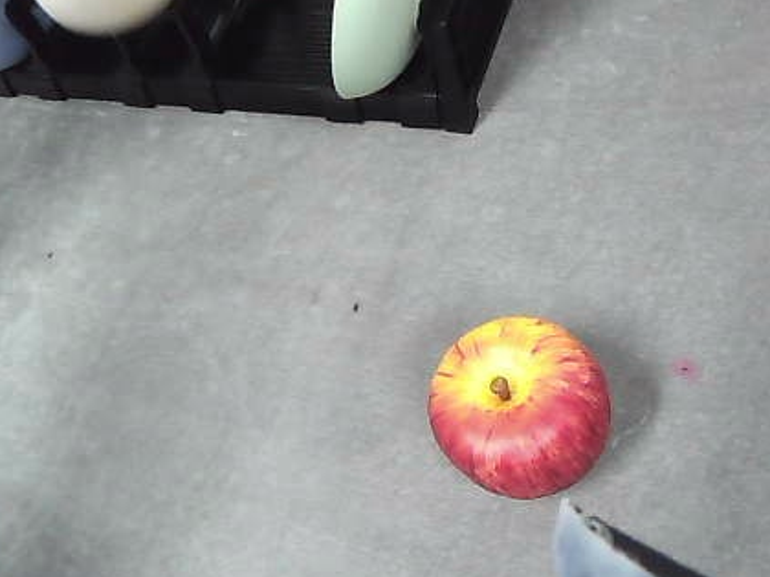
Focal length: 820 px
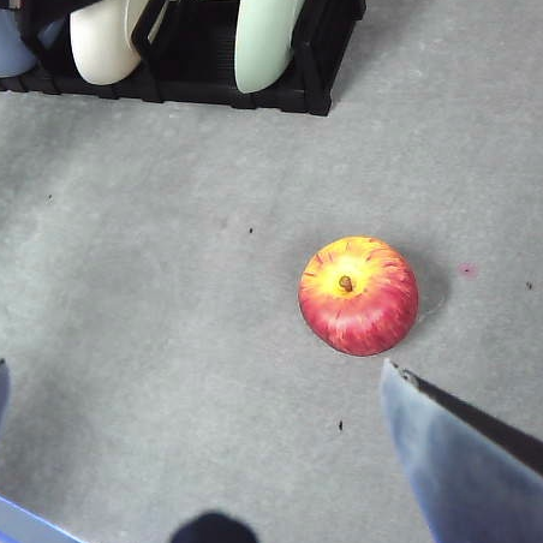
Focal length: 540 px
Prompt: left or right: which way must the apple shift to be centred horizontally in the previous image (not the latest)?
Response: left

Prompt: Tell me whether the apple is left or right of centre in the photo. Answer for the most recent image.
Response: right

